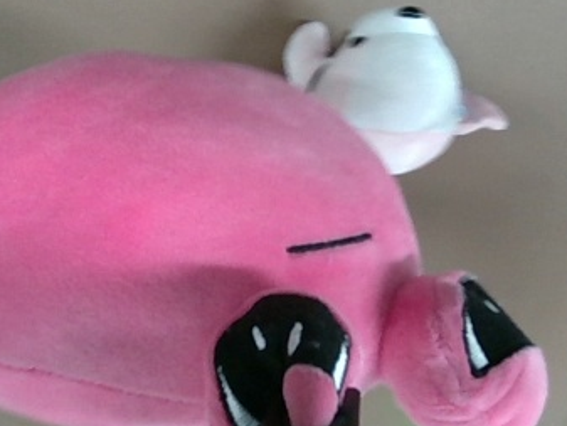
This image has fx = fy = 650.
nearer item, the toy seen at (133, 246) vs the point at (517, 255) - The toy seen at (133, 246).
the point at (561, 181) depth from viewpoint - 0.69 m.
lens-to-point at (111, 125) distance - 0.18 m.
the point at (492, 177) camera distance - 0.66 m.
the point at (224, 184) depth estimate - 0.18 m.
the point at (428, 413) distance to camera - 0.18 m.
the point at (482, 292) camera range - 0.19 m.
